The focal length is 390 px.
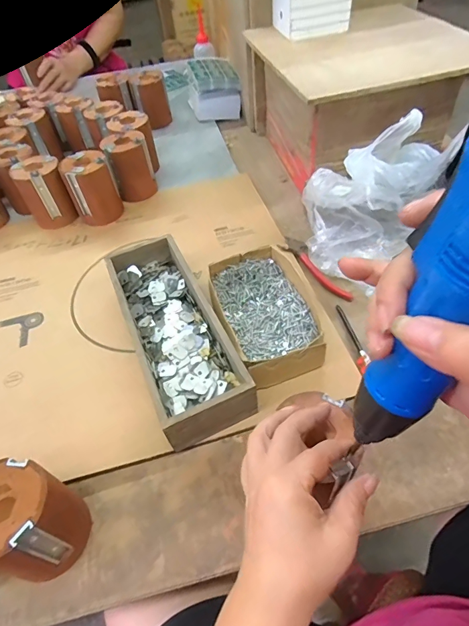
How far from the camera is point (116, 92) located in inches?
33.31

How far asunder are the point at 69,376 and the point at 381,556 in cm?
86.5

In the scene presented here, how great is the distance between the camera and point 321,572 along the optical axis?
8.59 inches

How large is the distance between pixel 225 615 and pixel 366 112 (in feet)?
2.034

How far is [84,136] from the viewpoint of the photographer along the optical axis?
2.594 feet

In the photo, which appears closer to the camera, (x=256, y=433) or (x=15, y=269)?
(x=256, y=433)

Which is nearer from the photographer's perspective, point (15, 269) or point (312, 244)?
point (312, 244)

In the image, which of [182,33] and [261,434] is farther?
[182,33]

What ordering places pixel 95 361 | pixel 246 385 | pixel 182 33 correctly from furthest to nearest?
pixel 182 33
pixel 95 361
pixel 246 385

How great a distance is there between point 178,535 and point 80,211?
0.533 m

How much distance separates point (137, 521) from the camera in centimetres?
38.7

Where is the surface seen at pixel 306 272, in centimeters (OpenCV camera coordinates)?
(10.9, -6.1, 58.5)

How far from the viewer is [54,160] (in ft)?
2.117

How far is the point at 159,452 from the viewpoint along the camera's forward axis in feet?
1.378

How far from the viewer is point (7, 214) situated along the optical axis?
715 millimetres

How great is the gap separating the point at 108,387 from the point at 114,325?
0.091 meters

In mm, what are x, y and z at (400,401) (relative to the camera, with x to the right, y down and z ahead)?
(86, 46, 201)

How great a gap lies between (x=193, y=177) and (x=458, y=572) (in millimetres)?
739

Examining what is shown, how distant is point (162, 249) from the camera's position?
567 millimetres

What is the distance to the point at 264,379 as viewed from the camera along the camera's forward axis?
42.2 centimetres

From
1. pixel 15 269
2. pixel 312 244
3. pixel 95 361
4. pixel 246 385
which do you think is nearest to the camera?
pixel 246 385

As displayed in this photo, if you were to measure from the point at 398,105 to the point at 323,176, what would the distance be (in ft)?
0.627

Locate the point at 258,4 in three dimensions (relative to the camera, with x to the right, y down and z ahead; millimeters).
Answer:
(43, -548, 687)
